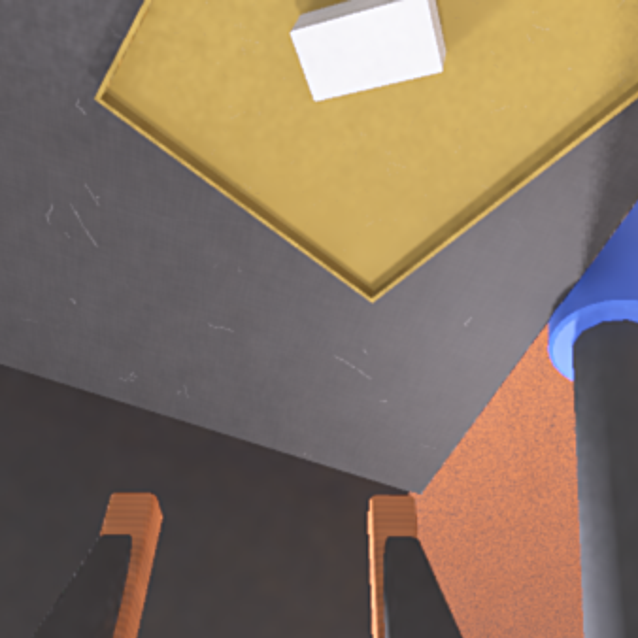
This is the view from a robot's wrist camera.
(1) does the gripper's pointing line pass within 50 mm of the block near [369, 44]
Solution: yes
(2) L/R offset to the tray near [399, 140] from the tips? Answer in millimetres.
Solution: right by 50 mm
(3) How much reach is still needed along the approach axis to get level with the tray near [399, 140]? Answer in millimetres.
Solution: about 312 mm
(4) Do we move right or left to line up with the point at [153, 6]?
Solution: left
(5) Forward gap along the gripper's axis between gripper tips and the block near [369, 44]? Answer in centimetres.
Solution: about 28.9 cm
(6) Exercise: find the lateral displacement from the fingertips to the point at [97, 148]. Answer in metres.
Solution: left by 0.149 m
